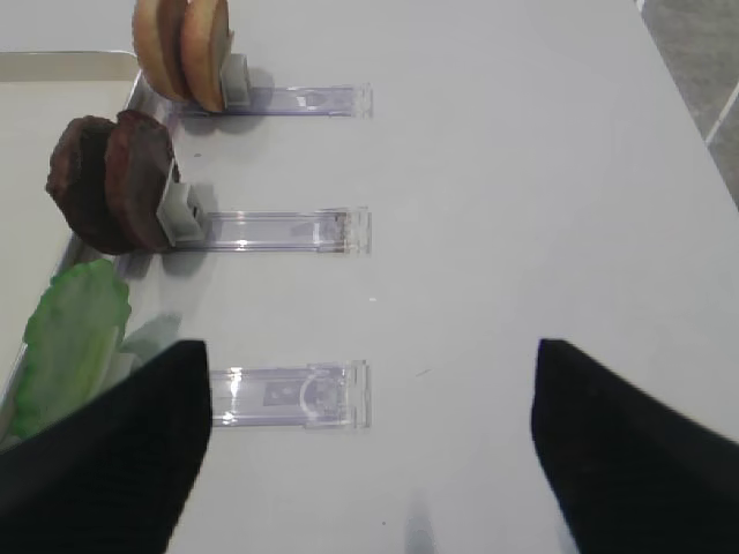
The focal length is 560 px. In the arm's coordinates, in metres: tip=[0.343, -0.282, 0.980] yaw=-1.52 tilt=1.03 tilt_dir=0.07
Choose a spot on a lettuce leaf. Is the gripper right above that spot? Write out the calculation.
Lettuce leaf: at (68, 341)
Spot straight below the gripper: below the image
Error right in the image ~ -0.148 m
Error up in the image ~ 0.080 m
Image right, in the arm's axes = (cos(yaw), sin(yaw)) = (cos(-1.52), sin(-1.52)) = (0.051, -0.999)
Image up, in the arm's axes = (-sin(yaw), cos(yaw)) = (0.999, 0.051)
Move = error right * image right + error up * image up = -0.148 * (0.051, -0.999) + 0.080 * (0.999, 0.051) = (0.072, 0.152) m
Goal = tip + move = (0.343, -0.282) + (0.072, 0.152) = (0.415, -0.130) m
Length of the move = sqrt(0.072**2 + 0.152**2) = 0.168 m
Lined up (within 0.02 m)? 0.168 >= 0.02, so no
